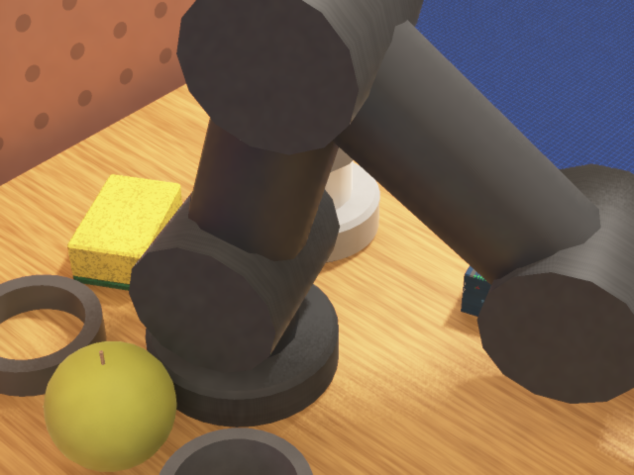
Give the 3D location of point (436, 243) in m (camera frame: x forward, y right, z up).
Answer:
(0.949, 0.094, -0.005)

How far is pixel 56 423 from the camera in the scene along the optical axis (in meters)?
0.739

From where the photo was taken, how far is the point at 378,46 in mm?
624

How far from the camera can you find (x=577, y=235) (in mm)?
693

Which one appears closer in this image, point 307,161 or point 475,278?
point 307,161

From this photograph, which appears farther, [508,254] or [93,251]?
[93,251]

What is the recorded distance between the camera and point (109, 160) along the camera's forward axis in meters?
1.039

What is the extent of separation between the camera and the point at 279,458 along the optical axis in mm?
731

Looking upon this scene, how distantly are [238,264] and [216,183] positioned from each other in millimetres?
52

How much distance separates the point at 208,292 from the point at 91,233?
19.7 cm

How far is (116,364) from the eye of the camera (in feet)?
2.442

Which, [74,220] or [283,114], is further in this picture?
[74,220]

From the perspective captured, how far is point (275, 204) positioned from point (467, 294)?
22.4 centimetres

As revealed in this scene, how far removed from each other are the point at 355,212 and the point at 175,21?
319mm

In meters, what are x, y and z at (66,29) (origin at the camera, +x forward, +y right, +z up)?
(1.033, -0.214, 0.179)

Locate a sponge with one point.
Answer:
[121,229]

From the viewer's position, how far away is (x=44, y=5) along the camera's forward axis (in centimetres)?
100.3

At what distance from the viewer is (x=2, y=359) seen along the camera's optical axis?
822mm
